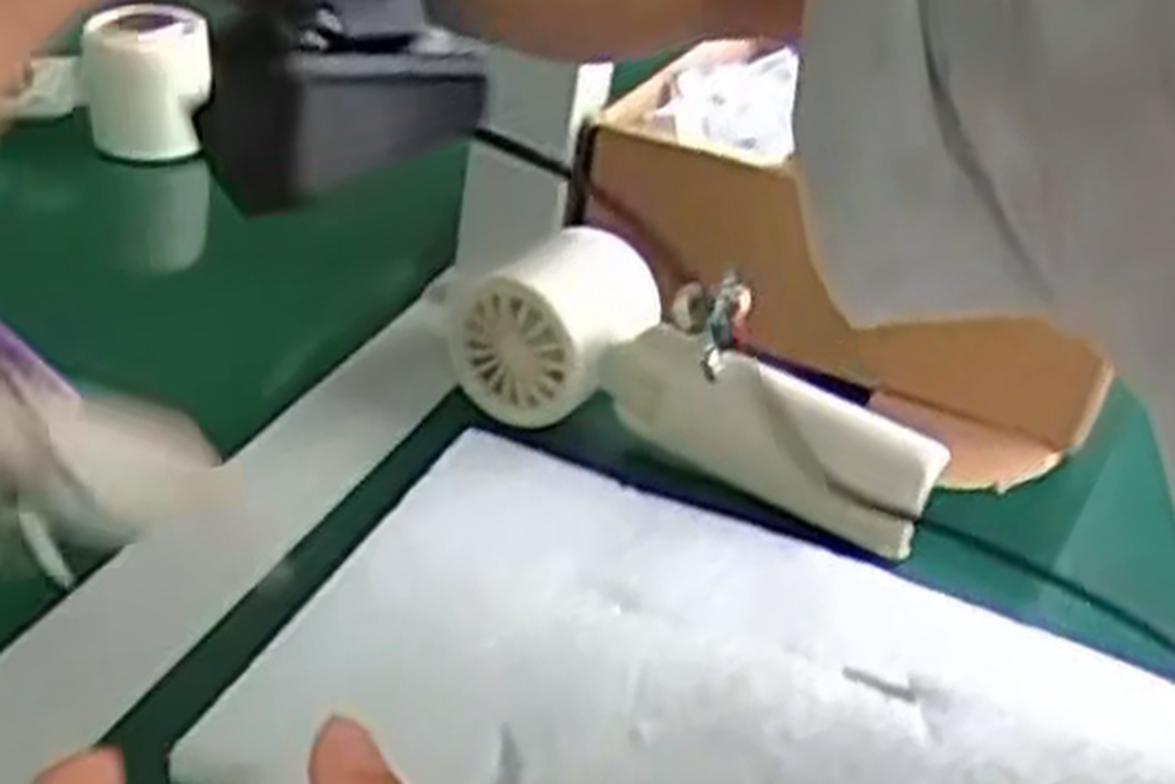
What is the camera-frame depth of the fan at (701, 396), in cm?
50.6
